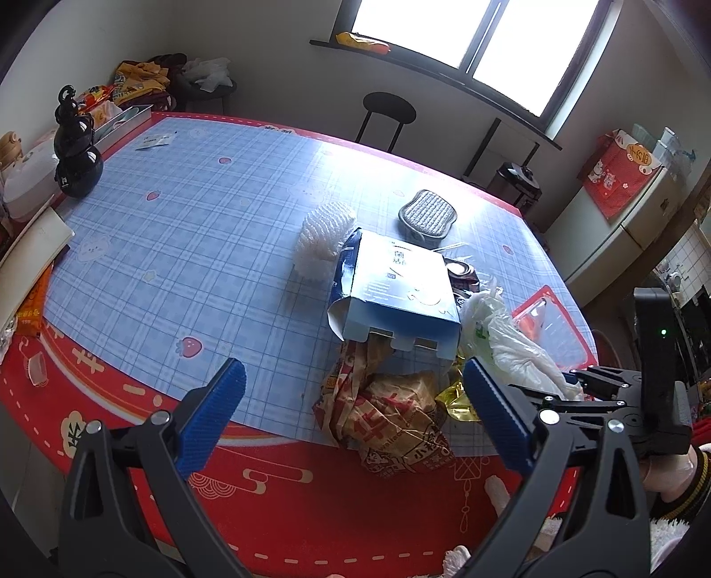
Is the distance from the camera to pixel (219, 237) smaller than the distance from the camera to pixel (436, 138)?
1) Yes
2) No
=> 1
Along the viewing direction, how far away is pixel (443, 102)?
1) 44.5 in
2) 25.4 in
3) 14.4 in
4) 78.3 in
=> 1
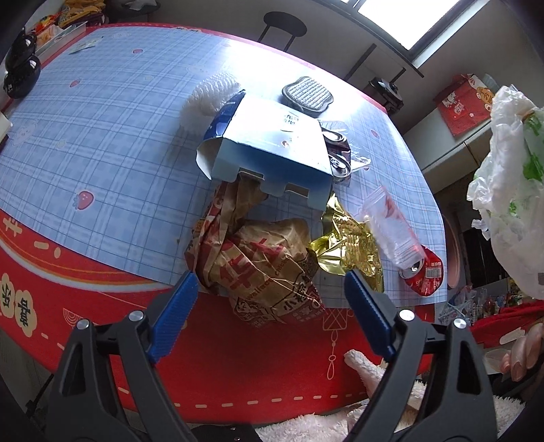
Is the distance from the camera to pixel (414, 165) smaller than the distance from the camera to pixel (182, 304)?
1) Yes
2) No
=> 2
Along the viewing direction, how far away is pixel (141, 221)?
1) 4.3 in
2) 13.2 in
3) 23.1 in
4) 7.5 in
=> 4
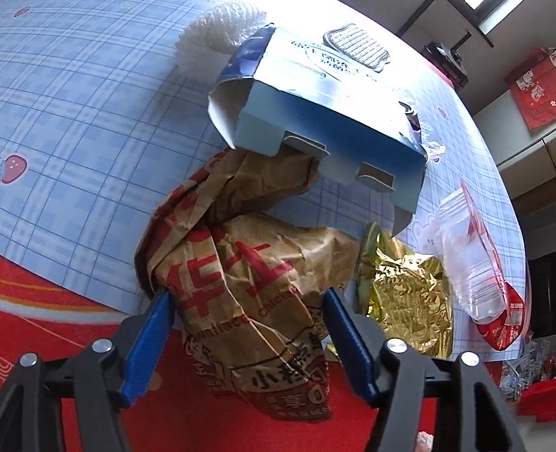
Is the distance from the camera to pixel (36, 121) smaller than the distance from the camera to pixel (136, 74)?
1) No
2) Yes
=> 2
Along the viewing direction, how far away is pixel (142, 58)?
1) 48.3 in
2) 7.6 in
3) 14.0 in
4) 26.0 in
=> 2
